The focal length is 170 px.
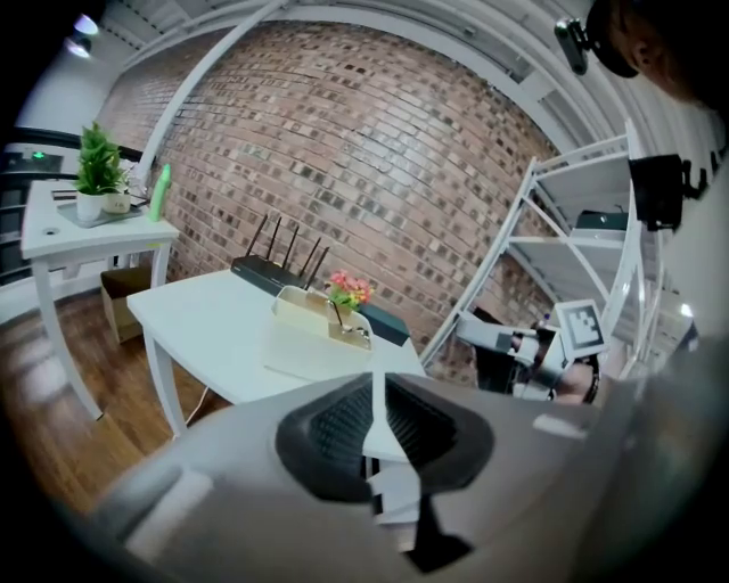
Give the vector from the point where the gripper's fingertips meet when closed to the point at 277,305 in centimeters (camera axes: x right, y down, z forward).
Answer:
(-17.7, -2.5, 18.5)

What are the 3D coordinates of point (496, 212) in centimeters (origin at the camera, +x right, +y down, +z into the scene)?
(62.8, -38.6, 69.5)

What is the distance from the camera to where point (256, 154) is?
60.4 centimetres

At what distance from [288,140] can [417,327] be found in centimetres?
109.1

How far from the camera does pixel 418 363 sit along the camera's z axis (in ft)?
2.07

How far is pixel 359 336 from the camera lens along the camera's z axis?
0.33m

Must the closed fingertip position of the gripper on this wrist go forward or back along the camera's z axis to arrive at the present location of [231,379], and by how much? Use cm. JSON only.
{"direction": "forward", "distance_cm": 11.1}

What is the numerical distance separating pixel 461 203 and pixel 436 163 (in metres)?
0.22

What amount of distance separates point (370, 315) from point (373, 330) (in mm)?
62

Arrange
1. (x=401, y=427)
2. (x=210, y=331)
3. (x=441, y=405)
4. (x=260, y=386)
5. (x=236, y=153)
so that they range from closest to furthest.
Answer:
(x=441, y=405), (x=401, y=427), (x=260, y=386), (x=210, y=331), (x=236, y=153)

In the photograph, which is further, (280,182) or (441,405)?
(280,182)

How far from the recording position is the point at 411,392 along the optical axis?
8.3 cm

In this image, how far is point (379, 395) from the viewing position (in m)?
0.38

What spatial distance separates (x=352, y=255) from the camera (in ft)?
2.43

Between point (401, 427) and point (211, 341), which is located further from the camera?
point (211, 341)

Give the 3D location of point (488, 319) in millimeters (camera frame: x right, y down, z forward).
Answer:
(520, 128, 659)

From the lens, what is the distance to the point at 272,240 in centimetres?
64.0

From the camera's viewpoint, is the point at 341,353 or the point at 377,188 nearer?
the point at 341,353

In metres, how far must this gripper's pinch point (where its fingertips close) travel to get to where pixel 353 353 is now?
0.20

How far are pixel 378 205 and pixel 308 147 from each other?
16.72 inches

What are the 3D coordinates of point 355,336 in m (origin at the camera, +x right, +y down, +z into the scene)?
(-0.025, 0.089, 0.323)

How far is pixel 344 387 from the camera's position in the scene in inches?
3.41

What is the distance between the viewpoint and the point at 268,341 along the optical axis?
0.26m

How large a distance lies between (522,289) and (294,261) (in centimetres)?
121.7

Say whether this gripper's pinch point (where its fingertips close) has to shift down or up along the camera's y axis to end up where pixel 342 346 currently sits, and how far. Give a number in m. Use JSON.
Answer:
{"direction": "down", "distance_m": 0.043}

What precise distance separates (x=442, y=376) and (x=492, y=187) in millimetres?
1058

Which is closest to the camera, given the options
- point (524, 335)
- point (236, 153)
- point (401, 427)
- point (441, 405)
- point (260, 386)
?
point (441, 405)
